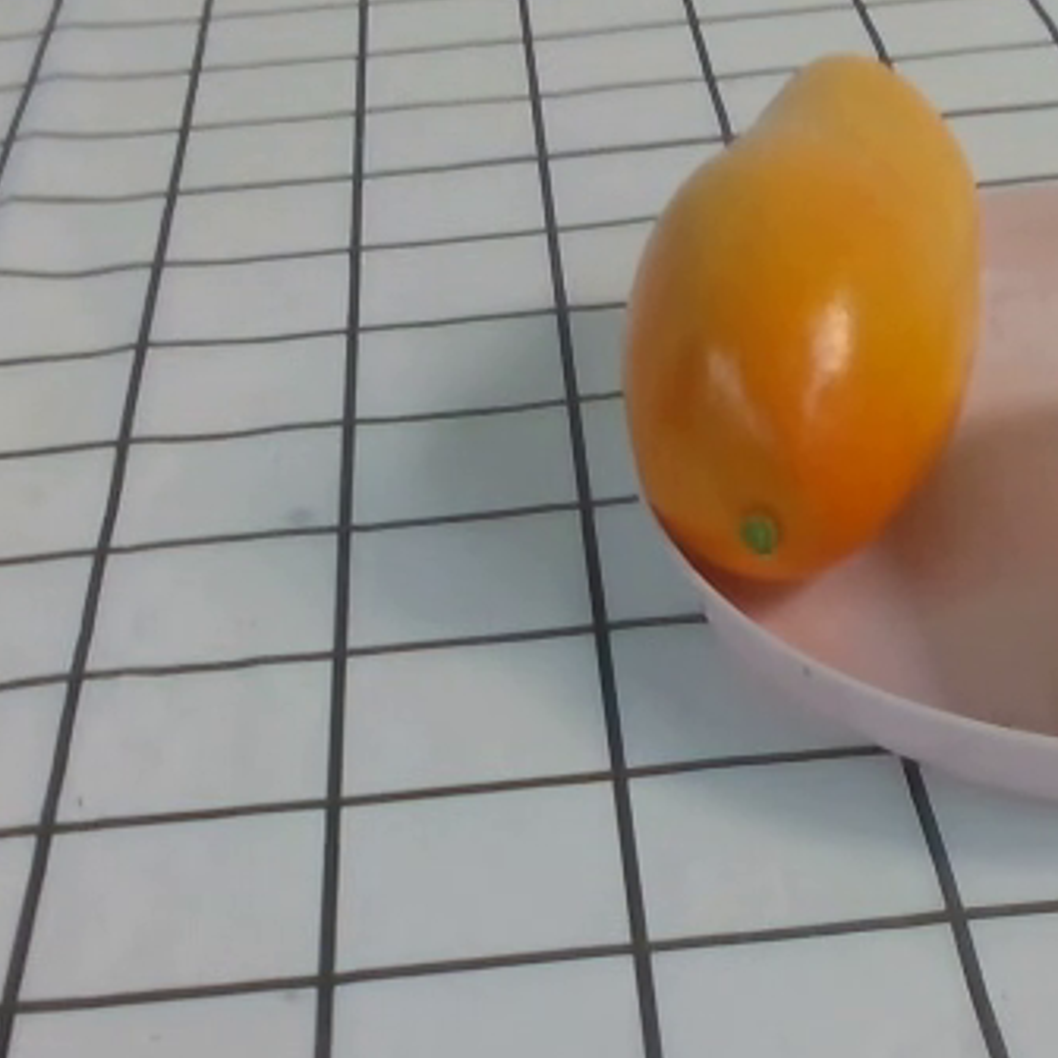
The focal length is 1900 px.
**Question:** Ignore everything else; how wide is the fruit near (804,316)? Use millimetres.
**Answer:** 63 millimetres

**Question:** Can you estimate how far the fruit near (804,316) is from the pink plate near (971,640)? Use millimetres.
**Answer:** 66 millimetres

